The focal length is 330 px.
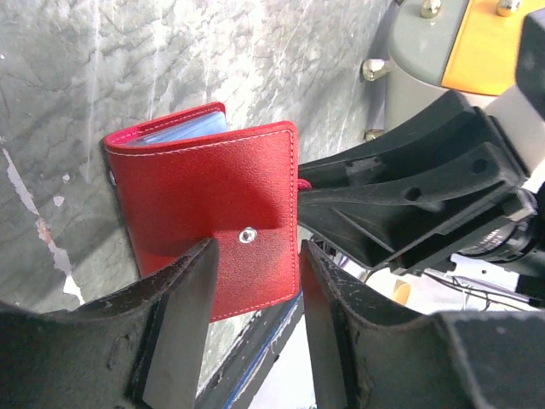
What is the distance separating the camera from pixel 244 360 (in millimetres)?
318

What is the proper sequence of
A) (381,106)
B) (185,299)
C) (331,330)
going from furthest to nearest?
1. (381,106)
2. (185,299)
3. (331,330)

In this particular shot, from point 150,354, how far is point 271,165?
0.304 feet

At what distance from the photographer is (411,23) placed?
39.1cm

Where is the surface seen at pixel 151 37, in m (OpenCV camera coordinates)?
(-0.051, -0.071, 0.140)

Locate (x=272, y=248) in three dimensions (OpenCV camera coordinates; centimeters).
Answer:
(0.1, 2.1, 17.0)

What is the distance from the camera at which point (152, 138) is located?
14.6 cm

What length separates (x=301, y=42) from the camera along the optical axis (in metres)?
0.255

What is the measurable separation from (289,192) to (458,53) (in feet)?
1.013

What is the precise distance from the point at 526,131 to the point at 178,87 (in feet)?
0.583

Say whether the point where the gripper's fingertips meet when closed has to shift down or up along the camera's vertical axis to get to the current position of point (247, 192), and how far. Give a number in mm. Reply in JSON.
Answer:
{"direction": "up", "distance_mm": 25}

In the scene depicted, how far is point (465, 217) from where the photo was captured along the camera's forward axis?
0.573 feet

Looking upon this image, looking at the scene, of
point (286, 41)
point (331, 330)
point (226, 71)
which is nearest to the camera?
point (331, 330)

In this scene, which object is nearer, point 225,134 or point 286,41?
point 225,134

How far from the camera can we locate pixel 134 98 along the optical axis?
0.140 metres

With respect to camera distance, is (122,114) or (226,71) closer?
(122,114)

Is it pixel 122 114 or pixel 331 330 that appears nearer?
pixel 331 330

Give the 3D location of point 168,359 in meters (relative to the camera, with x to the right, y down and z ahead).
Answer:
(-0.027, 0.039, 0.085)

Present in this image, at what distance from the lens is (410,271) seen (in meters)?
0.213

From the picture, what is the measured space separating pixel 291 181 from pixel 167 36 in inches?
3.34

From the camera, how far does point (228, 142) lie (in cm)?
13.7

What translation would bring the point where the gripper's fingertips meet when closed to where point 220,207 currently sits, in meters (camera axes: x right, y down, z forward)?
(-0.024, -0.018, 0.000)

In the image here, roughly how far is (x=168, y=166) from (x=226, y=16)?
0.097 metres

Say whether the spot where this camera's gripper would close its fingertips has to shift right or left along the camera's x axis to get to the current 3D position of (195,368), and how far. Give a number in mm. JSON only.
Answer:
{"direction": "left", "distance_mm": 27}

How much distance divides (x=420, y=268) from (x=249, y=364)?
7.93 inches

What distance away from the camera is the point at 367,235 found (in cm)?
21.3

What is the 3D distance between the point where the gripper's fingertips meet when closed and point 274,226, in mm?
17
